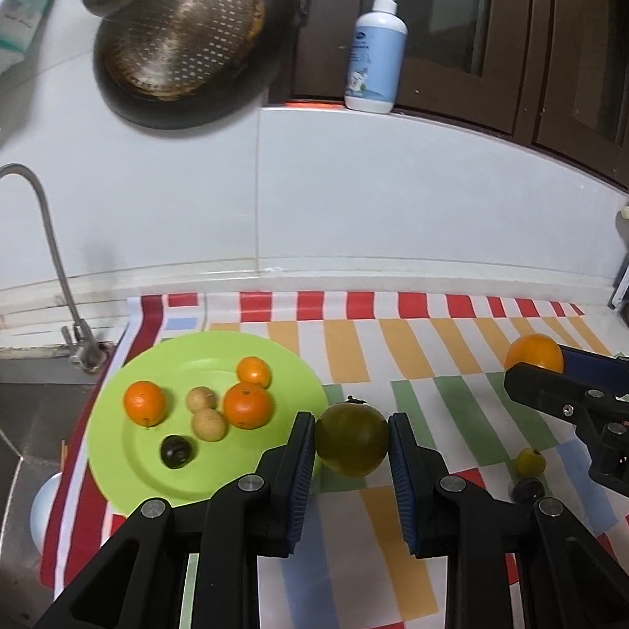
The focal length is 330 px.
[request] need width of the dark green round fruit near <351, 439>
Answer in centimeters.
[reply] 2.7 centimeters.
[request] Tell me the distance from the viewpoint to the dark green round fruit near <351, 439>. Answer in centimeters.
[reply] 10.5 centimeters.
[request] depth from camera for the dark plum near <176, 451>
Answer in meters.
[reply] 0.214 meters.
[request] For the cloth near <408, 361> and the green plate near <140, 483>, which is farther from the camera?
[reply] The cloth.
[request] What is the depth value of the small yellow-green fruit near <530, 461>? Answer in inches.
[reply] 9.5 inches.
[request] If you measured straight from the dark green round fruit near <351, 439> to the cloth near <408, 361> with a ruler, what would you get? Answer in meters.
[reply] 0.266 meters.
